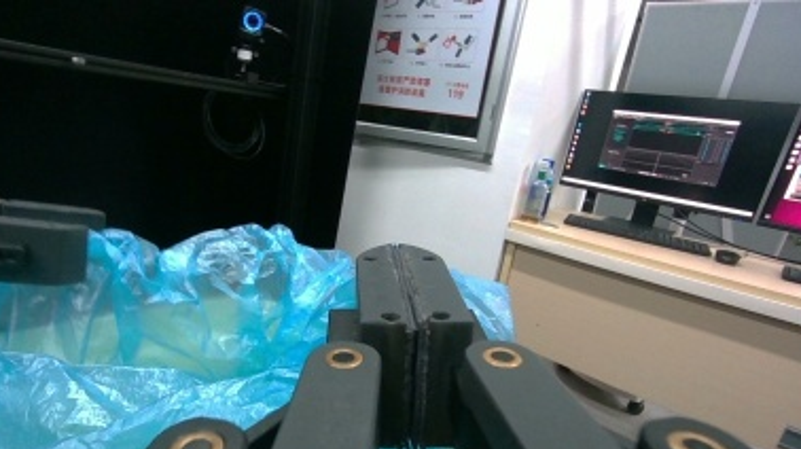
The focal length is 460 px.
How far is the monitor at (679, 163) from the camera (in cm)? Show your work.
Physical size ~ 35.6 cm
Edge pixels: (676, 208), (684, 98)
Size in the image = sqrt((684 - 676)**2 + (208 - 98)**2) = 110 px
Distance from the camera = focal length * physical size / size in the image = 460 * 35.6 / 110 = 148.9 cm
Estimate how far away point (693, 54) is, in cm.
174.2
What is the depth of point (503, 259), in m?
1.545
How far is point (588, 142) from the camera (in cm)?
168.3
